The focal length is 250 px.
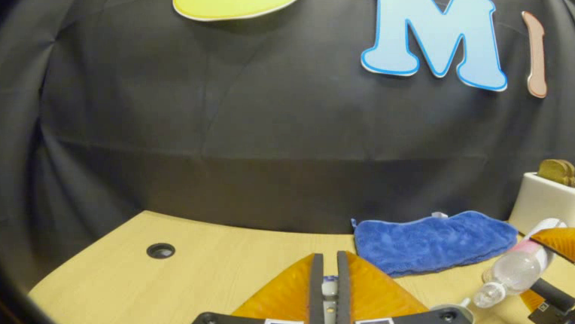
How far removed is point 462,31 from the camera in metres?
0.357

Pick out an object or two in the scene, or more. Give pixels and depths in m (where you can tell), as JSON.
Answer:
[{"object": "blue cloth", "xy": [436, 239], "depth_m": 0.389}, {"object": "tilted bottle", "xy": [515, 268]}, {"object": "white toaster", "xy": [554, 202]}]

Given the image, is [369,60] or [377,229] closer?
[369,60]

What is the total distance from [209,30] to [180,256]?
492 mm

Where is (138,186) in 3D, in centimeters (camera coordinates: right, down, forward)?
(-35.7, 7.0, 49.4)

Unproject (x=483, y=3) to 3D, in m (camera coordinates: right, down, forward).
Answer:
(0.475, -0.460, 0.321)

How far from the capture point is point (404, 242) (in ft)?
1.317

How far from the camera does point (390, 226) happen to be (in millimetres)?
463

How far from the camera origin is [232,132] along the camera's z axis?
44.4 centimetres

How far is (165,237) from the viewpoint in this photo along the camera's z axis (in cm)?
44.6

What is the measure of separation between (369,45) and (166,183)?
0.534m

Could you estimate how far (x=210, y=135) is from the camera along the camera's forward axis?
1.465ft

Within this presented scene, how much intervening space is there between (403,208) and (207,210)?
42.8 centimetres

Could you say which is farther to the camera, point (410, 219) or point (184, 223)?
point (184, 223)

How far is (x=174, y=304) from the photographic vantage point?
0.266m

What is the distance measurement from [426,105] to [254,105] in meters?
0.342

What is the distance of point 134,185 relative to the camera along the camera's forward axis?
49.3 centimetres
